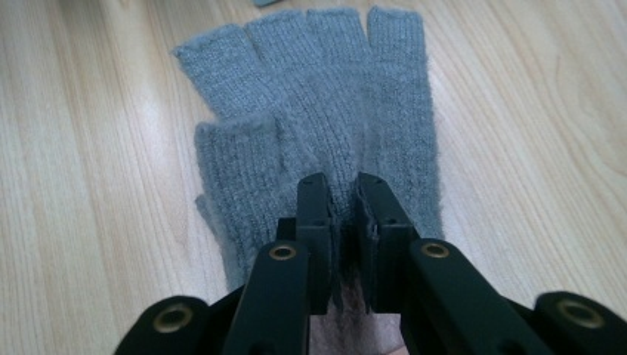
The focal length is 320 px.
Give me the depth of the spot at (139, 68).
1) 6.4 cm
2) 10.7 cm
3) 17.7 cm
3
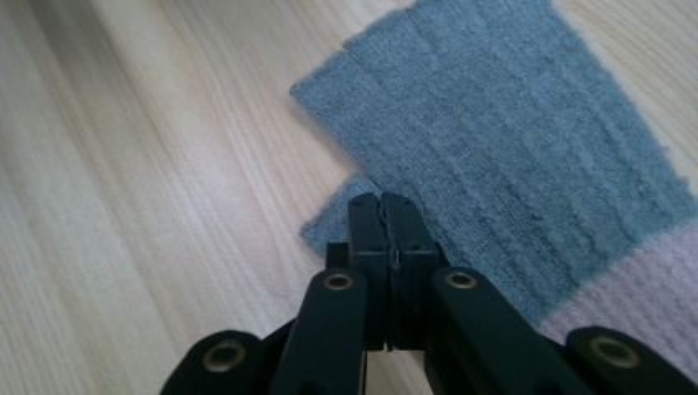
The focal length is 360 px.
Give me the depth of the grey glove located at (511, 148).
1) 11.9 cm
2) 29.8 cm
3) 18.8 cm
1
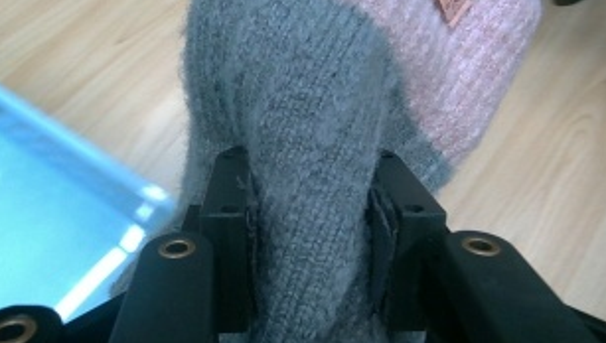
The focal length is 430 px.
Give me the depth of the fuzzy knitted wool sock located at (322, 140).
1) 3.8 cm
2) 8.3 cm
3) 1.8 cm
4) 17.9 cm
2
